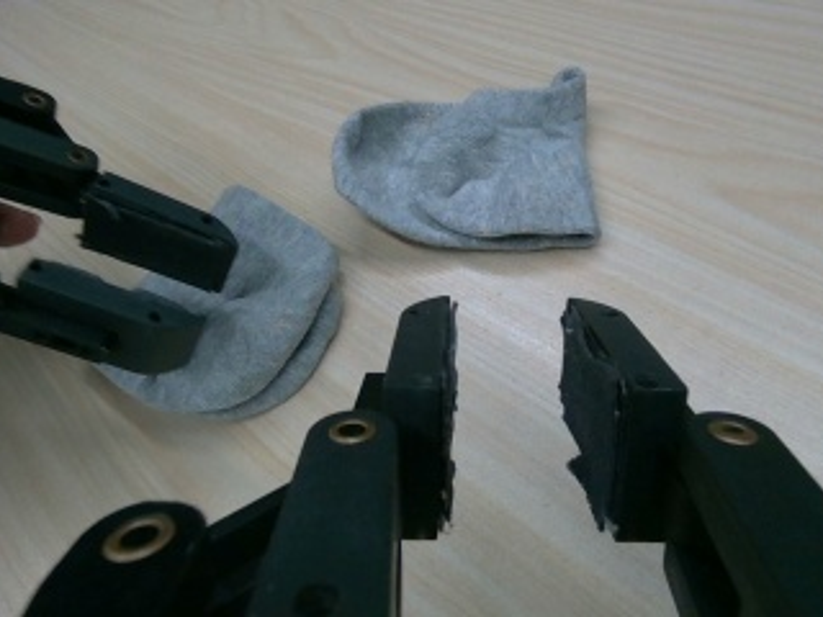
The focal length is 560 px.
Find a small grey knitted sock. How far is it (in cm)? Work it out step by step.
Pixel: (466, 173)
Endpoints: (336, 179), (585, 157)
Size in pixels = √((585 - 336)² + (179 - 157)²) = 250 px
True size ≈ 8.9 cm
Depth = focal length × true size / size in pixels = 560 × 8.9 / 250 = 19.9 cm
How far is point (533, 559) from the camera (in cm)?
14.1
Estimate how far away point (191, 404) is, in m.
0.17
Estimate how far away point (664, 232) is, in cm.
19.2
